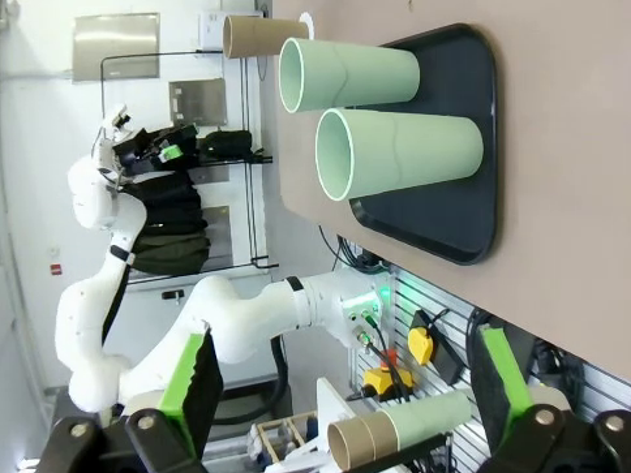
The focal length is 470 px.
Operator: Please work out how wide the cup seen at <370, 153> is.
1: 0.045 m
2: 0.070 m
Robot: 2: 0.070 m
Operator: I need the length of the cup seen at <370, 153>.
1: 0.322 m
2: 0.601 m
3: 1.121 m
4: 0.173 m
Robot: 4: 0.173 m
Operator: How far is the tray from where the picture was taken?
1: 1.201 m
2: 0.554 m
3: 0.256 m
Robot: 2: 0.554 m
